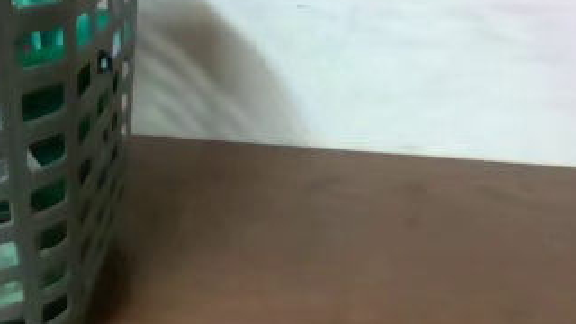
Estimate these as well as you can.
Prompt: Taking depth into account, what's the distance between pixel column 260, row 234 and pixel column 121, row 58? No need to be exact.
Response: 178mm

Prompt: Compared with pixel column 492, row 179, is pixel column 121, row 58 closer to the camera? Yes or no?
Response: Yes

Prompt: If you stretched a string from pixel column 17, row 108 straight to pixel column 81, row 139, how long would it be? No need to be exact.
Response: 56mm

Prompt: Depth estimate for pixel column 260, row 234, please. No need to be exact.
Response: 464mm

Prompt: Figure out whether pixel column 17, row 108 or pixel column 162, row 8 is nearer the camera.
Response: Pixel column 17, row 108

